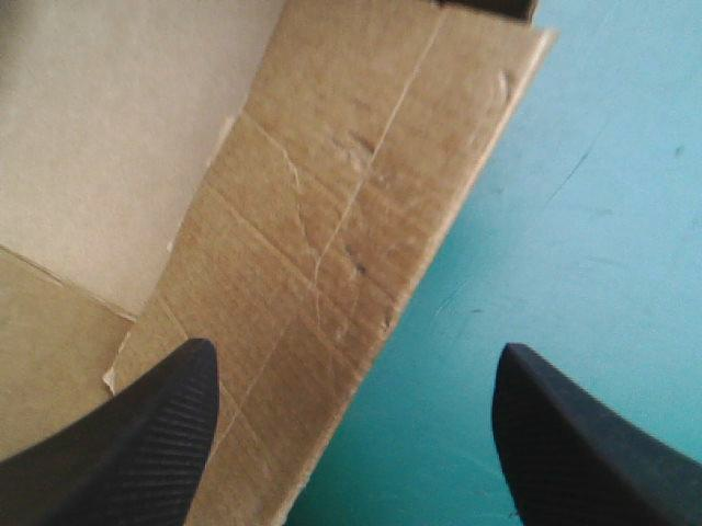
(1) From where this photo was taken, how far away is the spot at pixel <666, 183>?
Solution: ~9.1 inches
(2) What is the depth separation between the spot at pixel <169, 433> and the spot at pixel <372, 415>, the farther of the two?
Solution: ~6.5 inches
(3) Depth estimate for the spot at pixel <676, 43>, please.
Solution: ~8.9 inches
